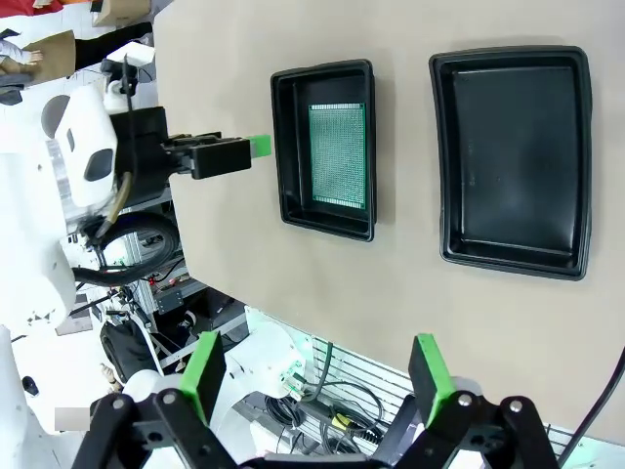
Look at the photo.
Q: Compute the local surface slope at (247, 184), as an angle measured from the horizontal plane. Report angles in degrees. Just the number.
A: 0
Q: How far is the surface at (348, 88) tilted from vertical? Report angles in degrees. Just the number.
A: 89
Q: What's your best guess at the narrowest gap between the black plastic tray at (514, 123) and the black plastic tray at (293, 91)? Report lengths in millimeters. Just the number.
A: 61
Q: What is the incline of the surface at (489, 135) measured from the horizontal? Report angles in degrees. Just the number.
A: 0
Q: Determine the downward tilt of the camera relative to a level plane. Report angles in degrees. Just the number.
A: 44
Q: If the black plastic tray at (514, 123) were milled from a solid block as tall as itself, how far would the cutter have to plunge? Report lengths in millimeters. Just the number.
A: 32
